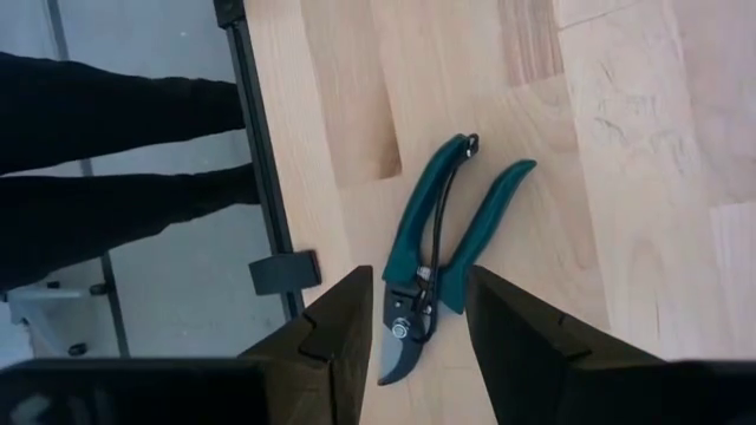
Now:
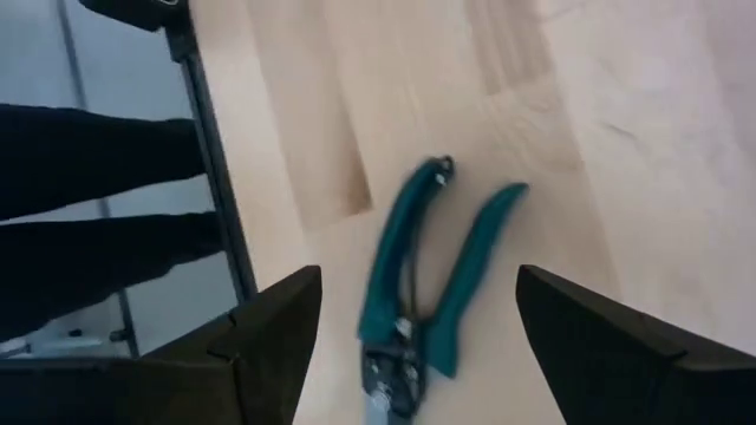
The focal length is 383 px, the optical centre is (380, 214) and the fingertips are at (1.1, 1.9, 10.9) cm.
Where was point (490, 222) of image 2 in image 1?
[503, 189]
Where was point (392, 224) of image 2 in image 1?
[420, 190]
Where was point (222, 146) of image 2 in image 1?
[264, 107]
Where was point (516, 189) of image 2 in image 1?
[526, 164]
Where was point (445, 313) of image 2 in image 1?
[458, 263]
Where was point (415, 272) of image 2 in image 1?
[437, 228]
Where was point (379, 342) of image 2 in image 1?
[402, 284]
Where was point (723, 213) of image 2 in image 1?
[680, 194]
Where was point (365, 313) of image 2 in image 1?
[391, 261]
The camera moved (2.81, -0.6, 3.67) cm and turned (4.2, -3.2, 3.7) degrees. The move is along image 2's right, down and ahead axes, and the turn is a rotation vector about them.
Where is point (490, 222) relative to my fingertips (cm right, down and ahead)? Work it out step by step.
Match in image 1: (503, 189)
Lens distortion: small
Corrected for the turn = (503, 189) rotated by (-4.2, 3.2, -3.7) degrees = (526, 208)
Disparity in x = 526 - 490 = 36 px
Pixels from centre = 526 - 380 = 146 px
Depth = (focal length * move right - pixels from centre * move ahead) / disparity = (383 * 2.81 - 146 * 3.67) / 36 = (1076.23 - 535.82) / 36 = 540.41 / 36 = 15.0 cm
Right of the camera = (x - centre x) * depth / focal length = (490 - 380) * 15.0 / 383 = 4.3 cm
Down from the camera = (y - centre y) * depth / focal length = (222 - 214) * 15.0 / 383 = 0.3 cm
From the fingertips = (right, down, depth) - fingertips = (4.3, 0.3, 15.0) - (1.1, 1.9, 10.9) = (3.2, -1.6, 4.1) cm
Between the fingers? no
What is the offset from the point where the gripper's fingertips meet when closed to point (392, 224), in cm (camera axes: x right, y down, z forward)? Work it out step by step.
Match in image 1: (420, 190)
Lens distortion: small
Corrected for the turn = (420, 190) rotated by (-4.2, 3.2, -3.7) degrees = (441, 215)
Disparity in x = 441 - 392 = 49 px
Pixels from centre = 441 - 380 = 61 px
Depth = (focal length * move right - pixels from centre * move ahead) / disparity = (383 * 2.81 - 61 * 3.67) / 49 = (1076.23 - 223.87) / 49 = 852.36 / 49 = 17.4 cm
Right of the camera = (x - centre x) * depth / focal length = (392 - 380) * 17.4 / 383 = 0.5 cm
Down from the camera = (y - centre y) * depth / focal length = (224 - 214) * 17.4 / 383 = 0.5 cm
From the fingertips = (right, down, depth) - fingertips = (0.5, 0.5, 17.4) - (1.1, 1.9, 10.9) = (-0.6, -1.4, 6.5) cm
Between the fingers? no
